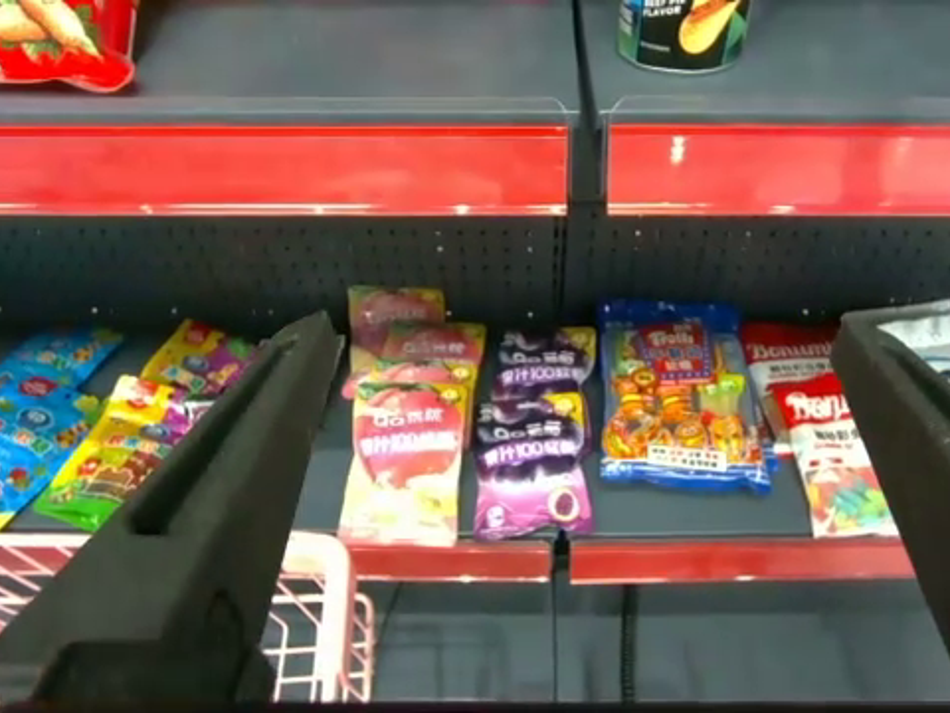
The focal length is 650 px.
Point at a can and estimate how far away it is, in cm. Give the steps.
Pixel: (683, 36)
Edge pixels: (618, 36), (745, 36)
Apparent size = 745 - 618 = 127 px
True size: about 6.2 cm
Distance = focal length * true size / apparent size = 650 * 6.2 / 127 = 31.7 cm
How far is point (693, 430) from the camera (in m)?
0.637
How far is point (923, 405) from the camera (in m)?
0.100
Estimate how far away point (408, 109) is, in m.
0.282
